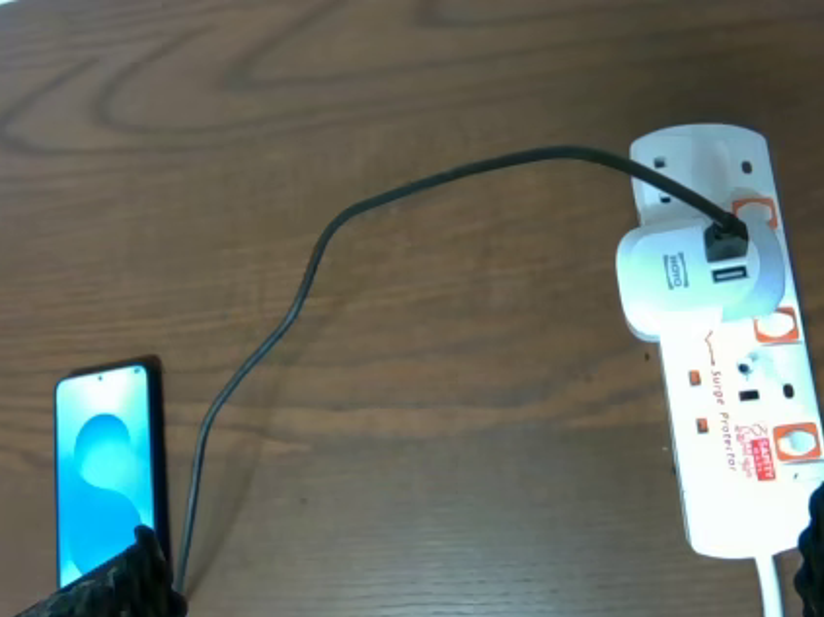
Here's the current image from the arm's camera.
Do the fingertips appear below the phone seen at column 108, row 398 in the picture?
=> Yes.
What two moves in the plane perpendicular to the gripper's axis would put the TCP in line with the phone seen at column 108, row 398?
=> Left 22.6cm, down 12.0cm.
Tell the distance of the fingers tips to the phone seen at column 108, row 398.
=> Roughly 37.1cm.
